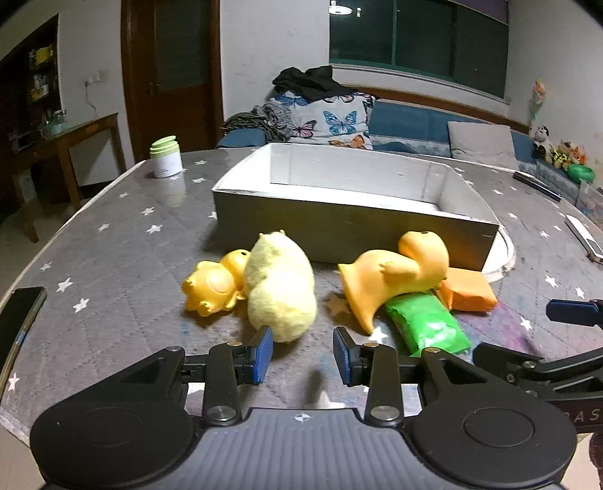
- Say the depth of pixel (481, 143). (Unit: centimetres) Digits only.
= 160.5
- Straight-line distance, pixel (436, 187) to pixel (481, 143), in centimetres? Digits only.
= 182.0
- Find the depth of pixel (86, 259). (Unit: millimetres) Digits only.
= 280
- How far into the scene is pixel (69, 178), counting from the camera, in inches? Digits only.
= 50.2
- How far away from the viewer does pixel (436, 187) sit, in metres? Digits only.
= 0.377
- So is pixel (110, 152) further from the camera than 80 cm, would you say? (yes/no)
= yes
